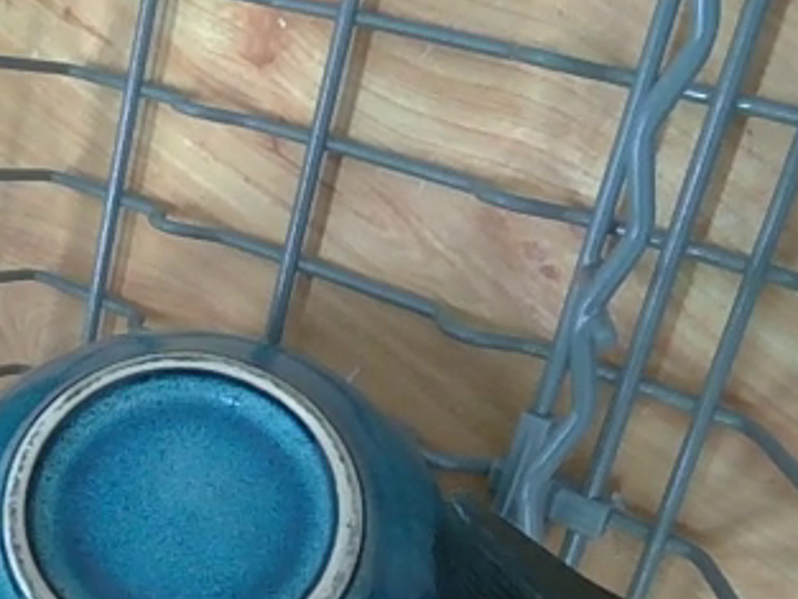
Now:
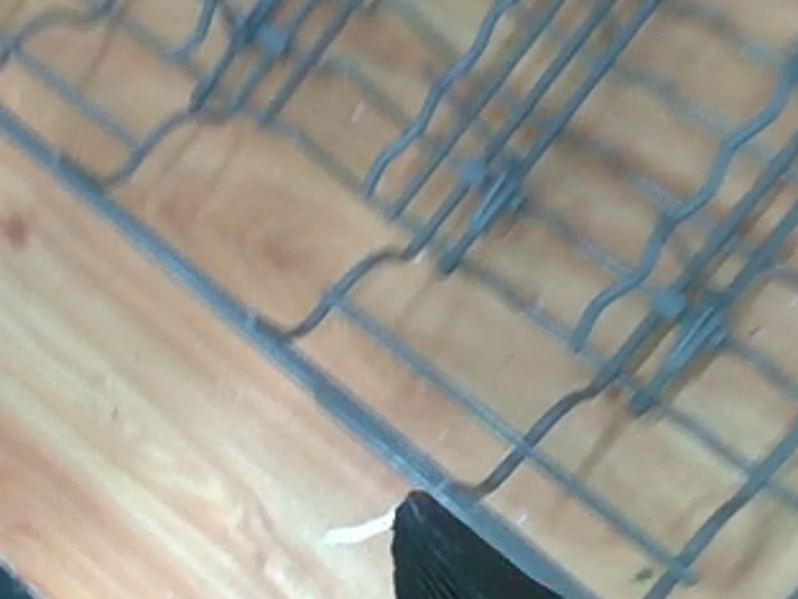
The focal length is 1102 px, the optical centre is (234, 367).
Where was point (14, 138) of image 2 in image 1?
hidden
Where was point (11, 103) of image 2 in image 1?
hidden
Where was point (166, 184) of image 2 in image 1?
hidden
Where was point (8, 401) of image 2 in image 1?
out of view
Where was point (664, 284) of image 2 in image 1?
out of view
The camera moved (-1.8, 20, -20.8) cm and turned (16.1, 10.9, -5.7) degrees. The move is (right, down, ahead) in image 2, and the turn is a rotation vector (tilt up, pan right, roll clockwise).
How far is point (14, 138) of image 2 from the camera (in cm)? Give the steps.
In image 1: hidden, so can't triangulate
Depth by eye ≈ 50.0 cm
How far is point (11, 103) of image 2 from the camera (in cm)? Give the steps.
In image 1: hidden, so can't triangulate
Depth by eye ≈ 50.4 cm
